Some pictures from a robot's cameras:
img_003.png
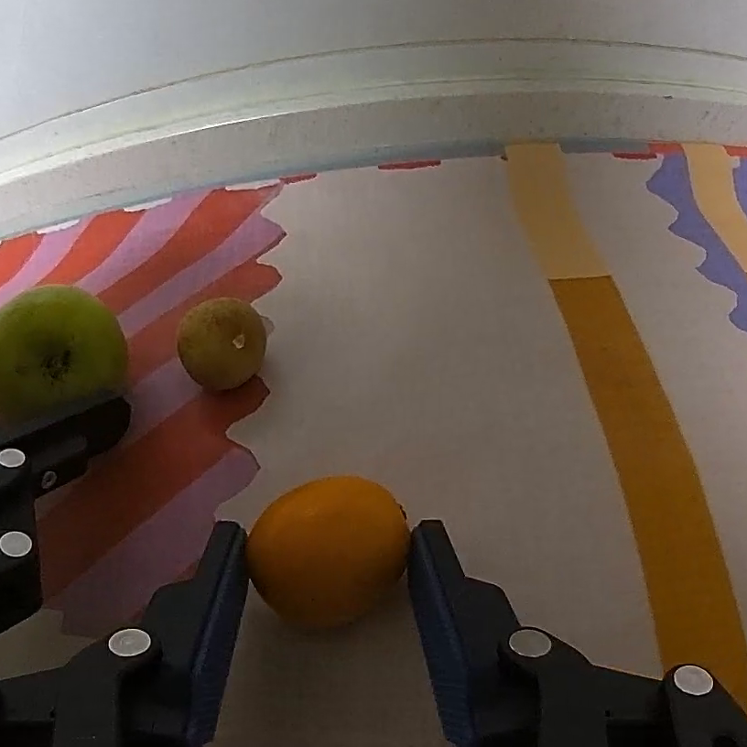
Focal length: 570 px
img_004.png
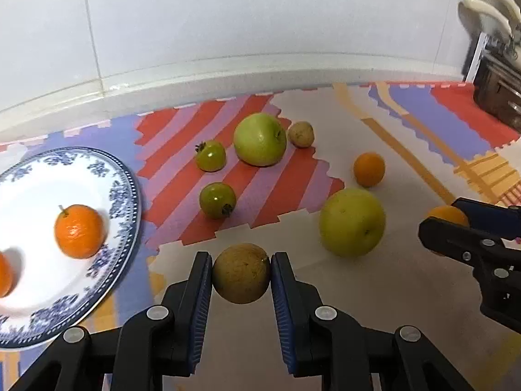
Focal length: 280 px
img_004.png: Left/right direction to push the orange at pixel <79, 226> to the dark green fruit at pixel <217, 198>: right.
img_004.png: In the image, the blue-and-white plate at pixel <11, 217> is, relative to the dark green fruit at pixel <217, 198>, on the left.
